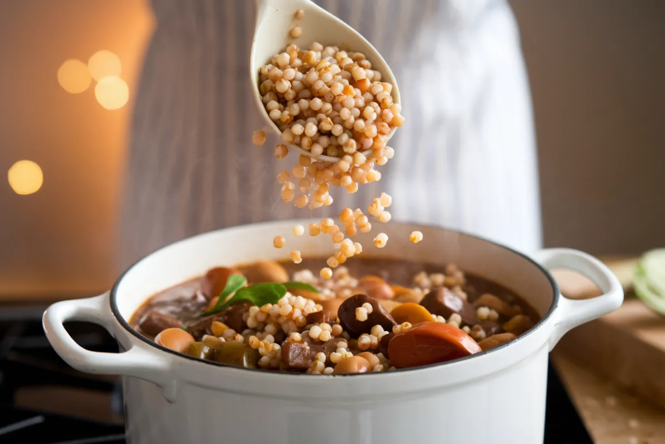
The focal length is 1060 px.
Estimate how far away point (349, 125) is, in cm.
61.8
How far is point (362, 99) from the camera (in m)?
0.62
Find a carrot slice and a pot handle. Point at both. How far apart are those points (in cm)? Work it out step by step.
Carrot slice: at (430, 344), depth ≈ 56.3 cm
Pot handle: at (103, 360), depth ≈ 54.2 cm
Difference in the image plane ≈ 16.9 cm
Depth difference = 56.3 - 54.2 = 2.1 cm
Straight-line distance = √(difference in the image plane² + depth difference²) = √(16.9² + 2.1²) = 17.0 cm
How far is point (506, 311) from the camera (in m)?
0.70
